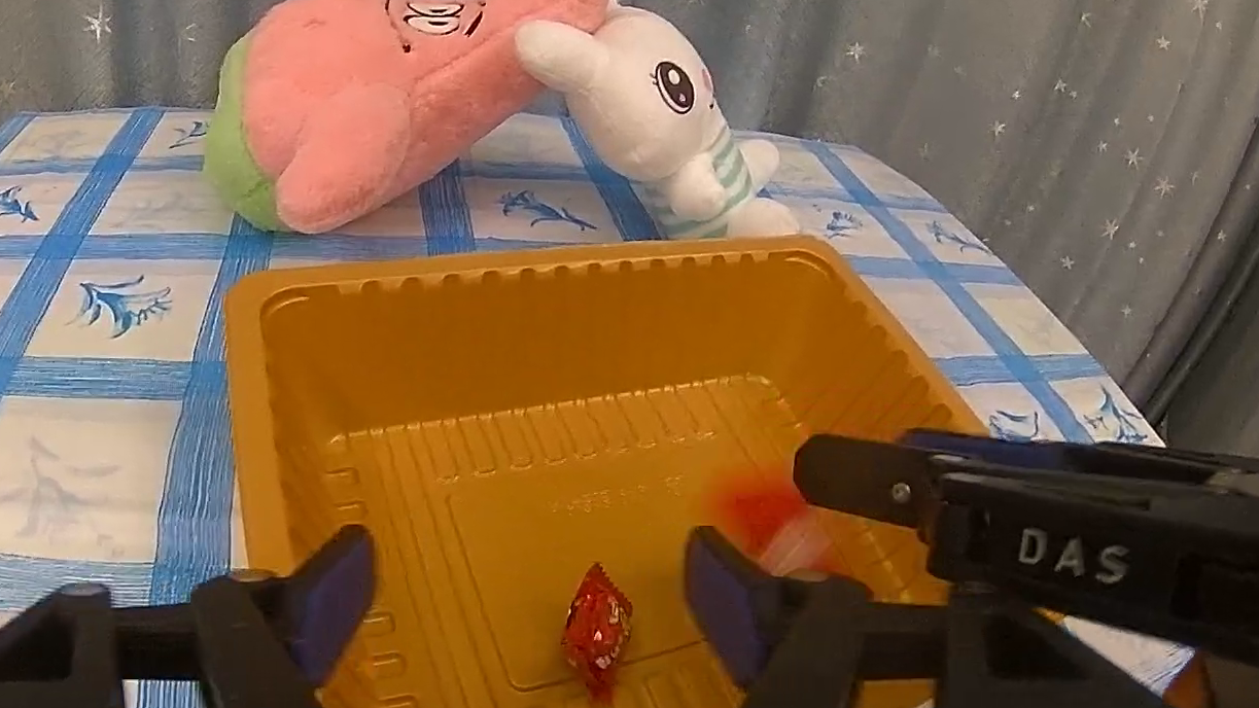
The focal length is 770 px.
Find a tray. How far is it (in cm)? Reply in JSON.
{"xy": [521, 420], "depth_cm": 32.6}
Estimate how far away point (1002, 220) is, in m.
0.93
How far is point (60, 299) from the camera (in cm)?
34.4
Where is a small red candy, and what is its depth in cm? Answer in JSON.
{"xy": [601, 614], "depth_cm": 23.6}
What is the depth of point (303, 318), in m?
0.27
